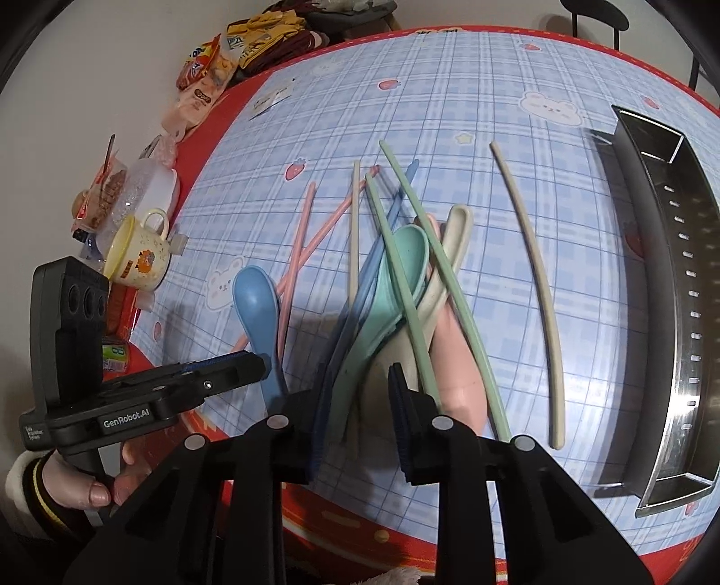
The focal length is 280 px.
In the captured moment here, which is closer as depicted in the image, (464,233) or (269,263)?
(464,233)

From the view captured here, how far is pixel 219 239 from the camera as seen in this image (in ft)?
0.944

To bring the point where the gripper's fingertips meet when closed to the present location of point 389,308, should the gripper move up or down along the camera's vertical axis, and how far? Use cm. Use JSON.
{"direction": "up", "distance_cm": 3.1}

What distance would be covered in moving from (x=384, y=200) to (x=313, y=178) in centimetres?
8.5

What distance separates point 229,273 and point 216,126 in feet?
1.346

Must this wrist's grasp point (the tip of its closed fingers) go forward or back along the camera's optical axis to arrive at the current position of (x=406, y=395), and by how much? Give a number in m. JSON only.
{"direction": "back", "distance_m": 0.034}

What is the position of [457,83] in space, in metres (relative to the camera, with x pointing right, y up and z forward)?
(0.109, 0.236, 0.219)

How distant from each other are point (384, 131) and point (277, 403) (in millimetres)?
260

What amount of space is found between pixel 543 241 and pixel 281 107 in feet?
1.304

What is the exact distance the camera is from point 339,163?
243 millimetres

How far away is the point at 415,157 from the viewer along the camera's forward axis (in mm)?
210

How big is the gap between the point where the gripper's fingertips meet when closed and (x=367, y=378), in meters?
0.030

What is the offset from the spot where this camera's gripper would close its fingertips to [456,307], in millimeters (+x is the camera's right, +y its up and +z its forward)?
(55, 32, 22)

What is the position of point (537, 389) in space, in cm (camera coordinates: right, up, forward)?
(10.4, -5.3, 13.1)

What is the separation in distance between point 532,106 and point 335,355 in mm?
289

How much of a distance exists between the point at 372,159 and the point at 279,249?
11.8 centimetres

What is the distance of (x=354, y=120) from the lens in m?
0.258

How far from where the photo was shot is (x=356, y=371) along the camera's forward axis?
0.522ft

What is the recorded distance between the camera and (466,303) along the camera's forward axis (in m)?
0.150

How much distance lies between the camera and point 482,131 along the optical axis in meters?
0.192

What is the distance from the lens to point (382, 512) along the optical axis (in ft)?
0.467

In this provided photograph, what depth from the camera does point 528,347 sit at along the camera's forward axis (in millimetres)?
140

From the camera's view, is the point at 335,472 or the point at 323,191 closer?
the point at 335,472

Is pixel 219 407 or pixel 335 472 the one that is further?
pixel 219 407

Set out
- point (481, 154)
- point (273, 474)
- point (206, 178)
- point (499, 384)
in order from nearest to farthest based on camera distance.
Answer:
point (273, 474) < point (499, 384) < point (481, 154) < point (206, 178)

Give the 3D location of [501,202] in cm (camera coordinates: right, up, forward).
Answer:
(10.2, 6.9, 17.0)

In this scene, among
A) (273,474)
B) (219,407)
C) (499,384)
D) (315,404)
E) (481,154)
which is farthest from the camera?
(219,407)
